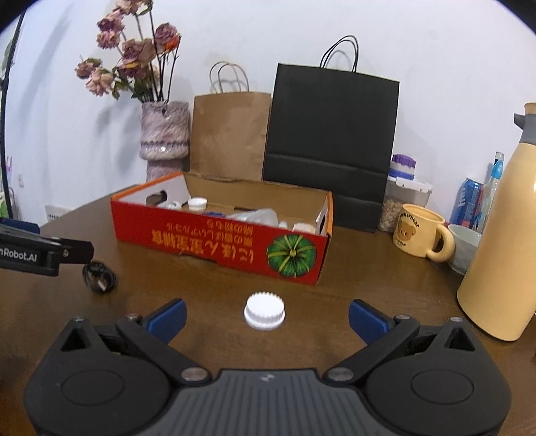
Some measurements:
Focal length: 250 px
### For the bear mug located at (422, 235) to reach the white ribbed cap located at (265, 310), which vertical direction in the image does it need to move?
Down

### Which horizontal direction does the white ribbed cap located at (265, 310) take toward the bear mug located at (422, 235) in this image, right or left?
Right

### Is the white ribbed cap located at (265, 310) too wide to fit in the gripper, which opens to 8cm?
No

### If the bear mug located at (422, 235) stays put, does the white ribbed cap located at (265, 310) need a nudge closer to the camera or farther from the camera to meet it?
Farther

